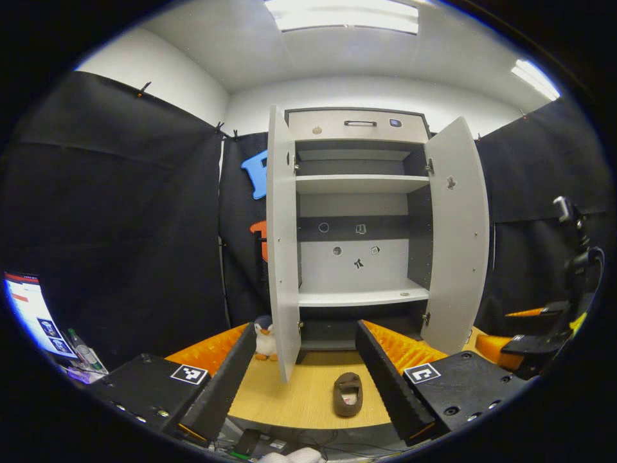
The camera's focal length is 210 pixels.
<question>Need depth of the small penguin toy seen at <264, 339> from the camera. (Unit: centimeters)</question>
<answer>Around 65.1 cm</answer>
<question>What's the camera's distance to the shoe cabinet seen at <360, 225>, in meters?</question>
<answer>Around 0.911 m</answer>
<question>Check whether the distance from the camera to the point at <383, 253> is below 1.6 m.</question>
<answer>Yes</answer>
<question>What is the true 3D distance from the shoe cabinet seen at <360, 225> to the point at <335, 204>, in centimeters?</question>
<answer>Around 15.8 cm</answer>
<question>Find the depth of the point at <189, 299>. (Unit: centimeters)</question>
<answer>Around 98.6 cm</answer>
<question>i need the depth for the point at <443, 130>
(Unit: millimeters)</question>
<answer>Around 464 mm</answer>
